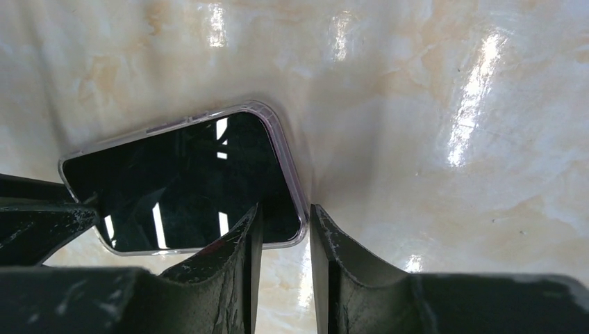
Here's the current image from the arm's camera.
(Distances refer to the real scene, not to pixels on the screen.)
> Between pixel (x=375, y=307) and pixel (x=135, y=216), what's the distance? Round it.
roughly 7 inches
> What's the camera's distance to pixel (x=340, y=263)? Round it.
roughly 3 inches
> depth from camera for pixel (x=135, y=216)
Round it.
roughly 7 inches
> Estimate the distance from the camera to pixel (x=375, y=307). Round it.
roughly 2 inches
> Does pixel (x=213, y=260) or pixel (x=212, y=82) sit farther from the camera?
pixel (x=212, y=82)
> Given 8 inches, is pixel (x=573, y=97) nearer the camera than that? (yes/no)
yes
